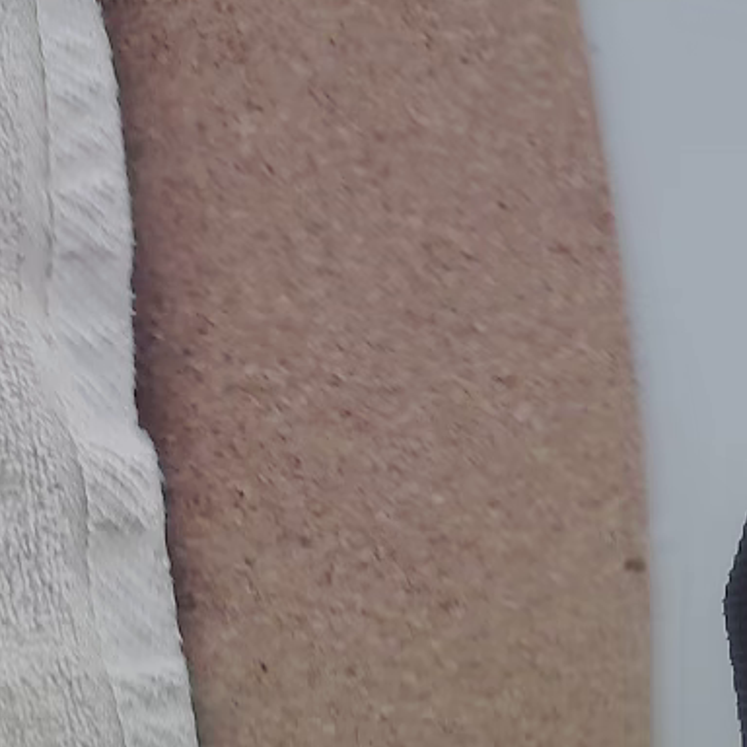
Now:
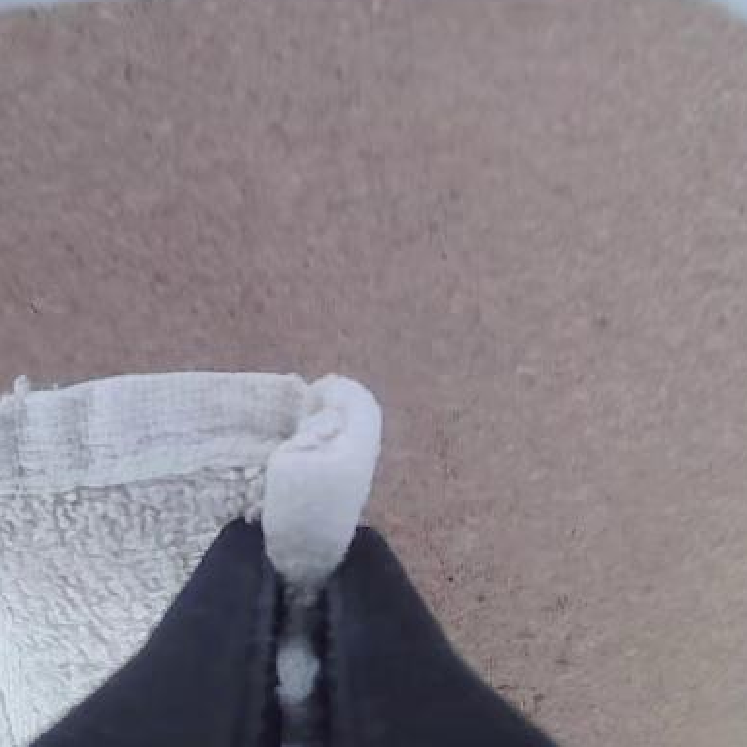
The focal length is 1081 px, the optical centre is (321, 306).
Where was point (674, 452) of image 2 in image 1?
out of view
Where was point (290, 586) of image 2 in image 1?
moved
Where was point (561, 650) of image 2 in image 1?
out of view
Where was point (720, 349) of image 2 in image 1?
out of view
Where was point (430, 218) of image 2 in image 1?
out of view
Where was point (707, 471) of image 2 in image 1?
out of view
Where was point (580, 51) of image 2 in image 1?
out of view
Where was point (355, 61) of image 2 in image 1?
out of view
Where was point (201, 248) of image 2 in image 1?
out of view
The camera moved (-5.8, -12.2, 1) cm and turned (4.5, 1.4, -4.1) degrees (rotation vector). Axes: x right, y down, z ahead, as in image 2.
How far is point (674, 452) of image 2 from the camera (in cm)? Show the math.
In image 1: out of view, so can't triangulate
Estimated depth ≈ 17.4 cm
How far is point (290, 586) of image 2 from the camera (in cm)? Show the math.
In image 1: it moved, so can't triangulate
Estimated depth ≈ 9.3 cm
